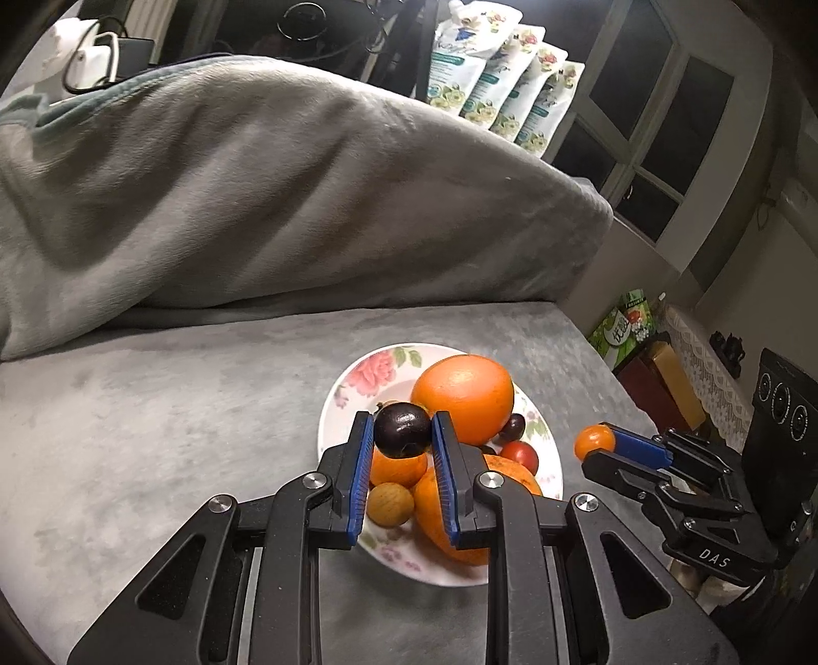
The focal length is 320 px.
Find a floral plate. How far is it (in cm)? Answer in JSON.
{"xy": [387, 372], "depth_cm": 22.9}
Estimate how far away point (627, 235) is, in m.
0.46
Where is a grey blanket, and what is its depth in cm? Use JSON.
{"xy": [217, 190], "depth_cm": 15.7}
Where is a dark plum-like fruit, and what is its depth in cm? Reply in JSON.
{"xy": [402, 423], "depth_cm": 11.8}
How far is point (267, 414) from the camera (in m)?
0.19
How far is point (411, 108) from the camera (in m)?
0.19
